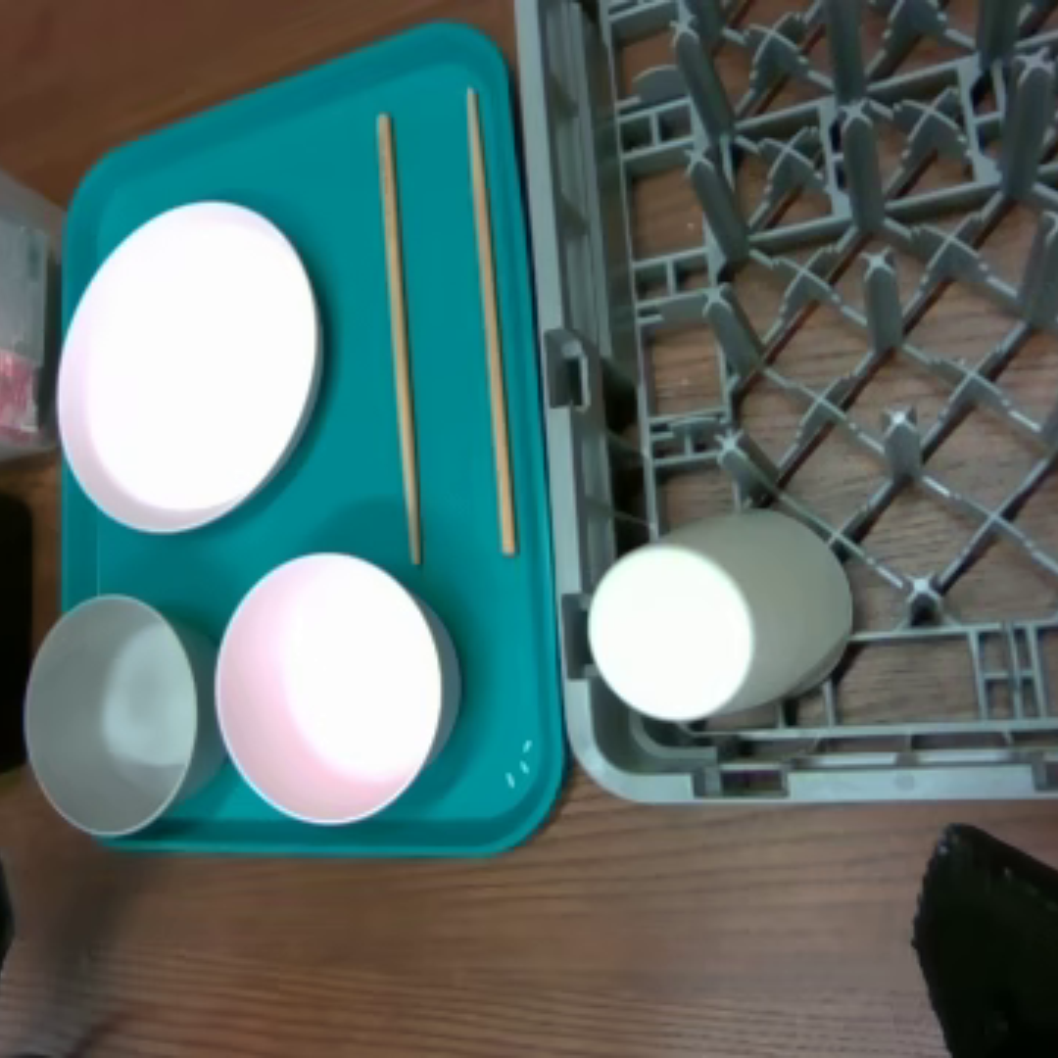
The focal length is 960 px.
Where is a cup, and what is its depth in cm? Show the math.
Location: (703, 624)
Endpoints: (677, 529), (761, 708)
Apparent size = sqrt((761 - 677)^2 + (708 - 529)^2) = 198 px
Physical size: about 6.3 cm
Depth = focal length * physical size / apparent size = 960 * 6.3 / 198 = 30.5 cm
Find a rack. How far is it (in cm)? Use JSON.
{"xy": [938, 354], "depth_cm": 36.9}
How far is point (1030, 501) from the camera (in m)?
0.350
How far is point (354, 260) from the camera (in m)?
0.504
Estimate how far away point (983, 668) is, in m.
0.344
